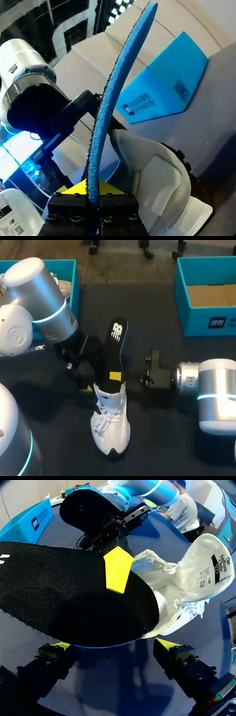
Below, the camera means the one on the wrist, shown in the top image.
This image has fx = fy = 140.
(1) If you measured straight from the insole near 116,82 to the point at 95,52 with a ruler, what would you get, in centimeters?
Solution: Approximately 203.2 cm.
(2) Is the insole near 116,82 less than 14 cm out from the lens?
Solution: Yes.
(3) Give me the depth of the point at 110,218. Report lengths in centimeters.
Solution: Approximately 6.1 cm.
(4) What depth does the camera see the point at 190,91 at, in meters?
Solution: Approximately 0.328 m.
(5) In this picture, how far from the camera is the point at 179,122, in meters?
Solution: Approximately 0.296 m.
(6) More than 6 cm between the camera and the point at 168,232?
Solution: Yes.
